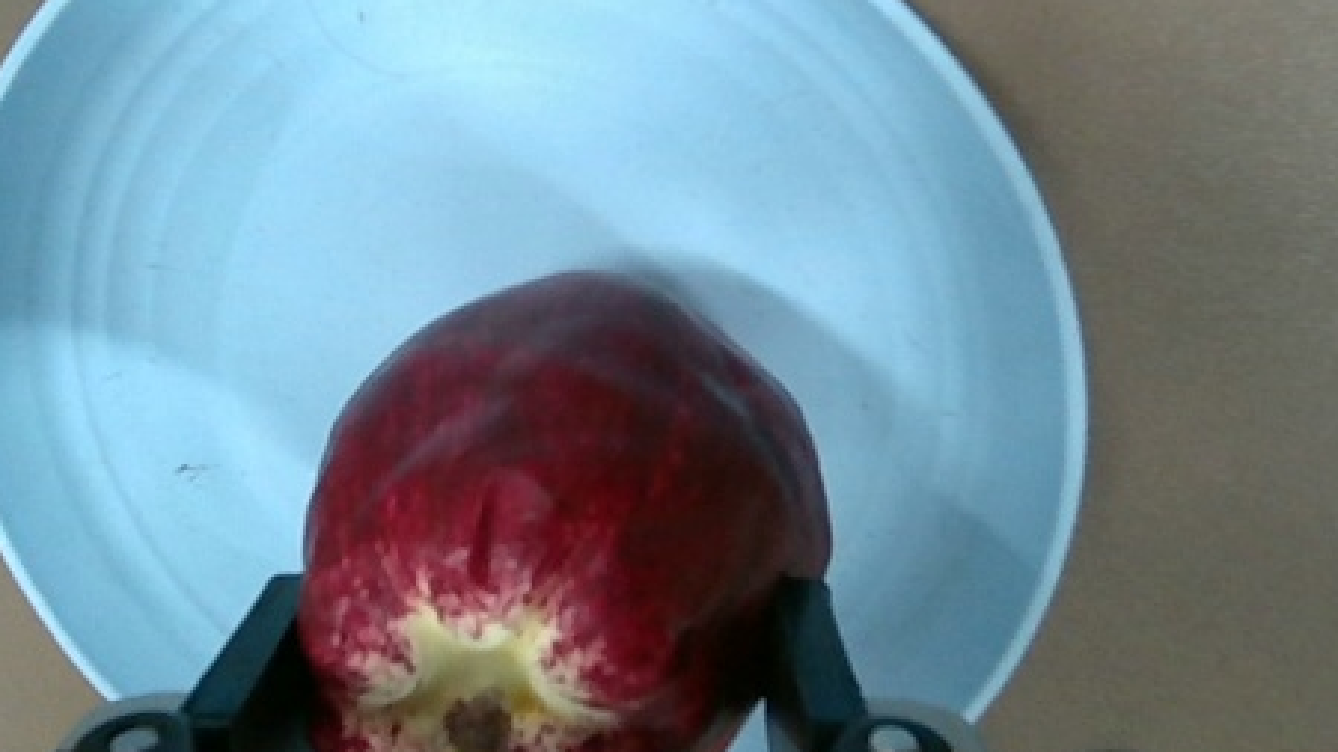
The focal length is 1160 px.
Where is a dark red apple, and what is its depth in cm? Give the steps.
Location: (569, 491)
Edges: (327, 455), (758, 676)
Size in pixels = sqrt((758 - 327)^2 + (676 - 455)^2) = 484 px
Real size: about 6.1 cm
Distance = focal length * real size / size in pixels = 1160 * 6.1 / 484 = 14.6 cm
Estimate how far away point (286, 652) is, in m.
0.139
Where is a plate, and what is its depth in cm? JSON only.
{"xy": [399, 69], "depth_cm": 20.2}
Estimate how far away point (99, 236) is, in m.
0.214
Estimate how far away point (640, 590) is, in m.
0.132
